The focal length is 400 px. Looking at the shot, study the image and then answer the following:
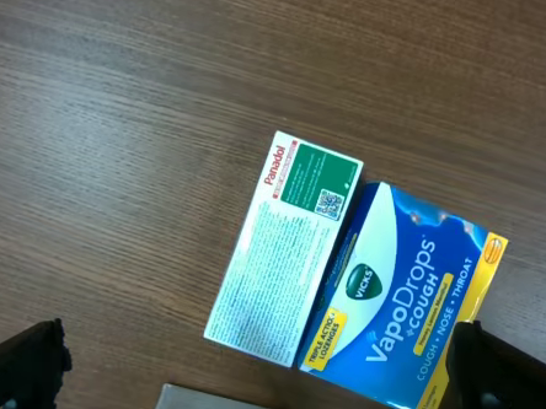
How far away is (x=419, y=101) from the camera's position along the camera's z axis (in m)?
0.252

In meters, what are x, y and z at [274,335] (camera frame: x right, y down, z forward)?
(0.001, 0.071, 0.216)

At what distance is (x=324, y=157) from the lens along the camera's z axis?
22.0 centimetres

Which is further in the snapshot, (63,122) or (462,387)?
(63,122)

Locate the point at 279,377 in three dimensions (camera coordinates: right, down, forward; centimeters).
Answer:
(0.4, 10.4, 24.0)

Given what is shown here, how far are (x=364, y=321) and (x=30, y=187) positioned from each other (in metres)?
0.206

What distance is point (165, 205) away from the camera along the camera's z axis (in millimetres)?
237

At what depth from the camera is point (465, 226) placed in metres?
0.225

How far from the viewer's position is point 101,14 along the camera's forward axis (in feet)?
0.774

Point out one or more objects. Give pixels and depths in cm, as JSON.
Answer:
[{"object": "white-and-green Panadol box", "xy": [283, 249], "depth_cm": 21.6}]

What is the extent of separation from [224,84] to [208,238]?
3.72 inches

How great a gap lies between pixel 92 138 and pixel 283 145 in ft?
0.375

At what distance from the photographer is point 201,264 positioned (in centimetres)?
23.8

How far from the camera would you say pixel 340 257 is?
0.229m

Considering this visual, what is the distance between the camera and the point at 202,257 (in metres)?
0.238

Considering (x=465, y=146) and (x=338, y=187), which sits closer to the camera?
(x=338, y=187)

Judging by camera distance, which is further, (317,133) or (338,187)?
(317,133)

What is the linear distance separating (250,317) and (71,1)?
215 millimetres
